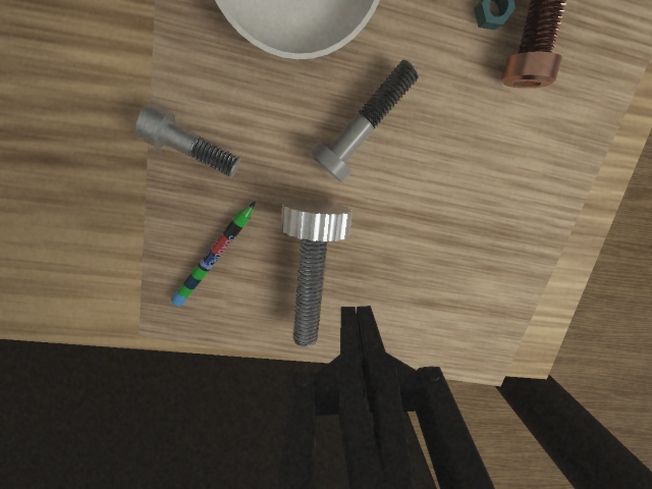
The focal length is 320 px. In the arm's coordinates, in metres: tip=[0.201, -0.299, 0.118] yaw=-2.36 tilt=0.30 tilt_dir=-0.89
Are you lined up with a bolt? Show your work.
Bolt: at (313, 257)
Going straight down, the gripper lands at: (332, 239)
Gap right in the picture ≈ -0.016 m
Gap up in the picture ≈ -0.003 m
Picture right, in the arm's axes = (cos(yaw), sin(yaw)) = (cos(-2.36), sin(-2.36)) = (-0.710, -0.704)
Picture up, in the arm's axes = (-sin(yaw), cos(yaw)) = (0.704, -0.710)
Move = gap right · picture right + gap up · picture up = -0.016 · (-0.710, -0.704) + (-0.003) · (0.704, -0.710) = (0.009, 0.013) m
Goal = tip + move = (0.201, -0.299) + (0.009, 0.013) = (0.210, -0.286) m
Distance to move = √(0.009² + 0.013²) = 0.016 m
Lined up (within 0.02 m)? 0.016 < 0.02, so yes
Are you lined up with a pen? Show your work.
Pen: at (213, 255)
Going straight down, the gripper lands at: (332, 239)
Gap right in the picture ≈ -0.090 m
Gap up in the picture ≈ -0.007 m
Picture right, in the arm's axes = (cos(yaw), sin(yaw)) = (cos(-2.36), sin(-2.36)) = (-0.710, -0.704)
Picture up, in the arm's axes = (-sin(yaw), cos(yaw)) = (0.704, -0.710)
Move = gap right · picture right + gap up · picture up = -0.090 · (-0.710, -0.704) + (-0.007) · (0.704, -0.710) = (0.059, 0.068) m
Goal = tip + move = (0.201, -0.299) + (0.059, 0.068) = (0.260, -0.231) m
Distance to move = √(0.059² + 0.068²) = 0.090 m
Lined up (within 0.02 m)? 0.090 ≥ 0.02, so no
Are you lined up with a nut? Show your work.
Nut: at (488, 17)
Going straight down, the gripper lands at: (332, 239)
Gap right in the picture ≈ 0.100 m
Gap up in the picture ≈ 0.145 m
Picture right, in the arm's axes = (cos(yaw), sin(yaw)) = (cos(-2.36), sin(-2.36)) = (-0.710, -0.704)
Picture up, in the arm's axes = (-sin(yaw), cos(yaw)) = (0.704, -0.710)
Move = gap right · picture right + gap up · picture up = 0.100 · (-0.710, -0.704) + 0.145 · (0.704, -0.710) = (0.031, -0.173) m
Goal = tip + move = (0.201, -0.299) + (0.031, -0.173) = (0.232, -0.472) m
Distance to move = √(0.031² + (-0.173)²) = 0.176 m
Lined up (within 0.02 m)? 0.176 ≥ 0.02, so no
